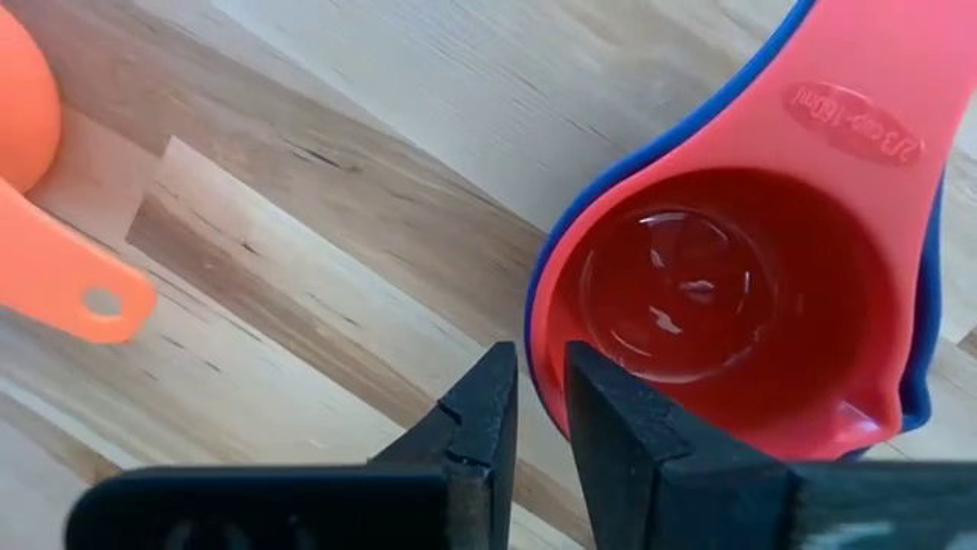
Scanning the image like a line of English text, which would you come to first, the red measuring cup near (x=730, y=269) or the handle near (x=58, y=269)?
The handle.
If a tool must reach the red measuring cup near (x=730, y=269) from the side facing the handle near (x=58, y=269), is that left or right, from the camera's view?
Left.
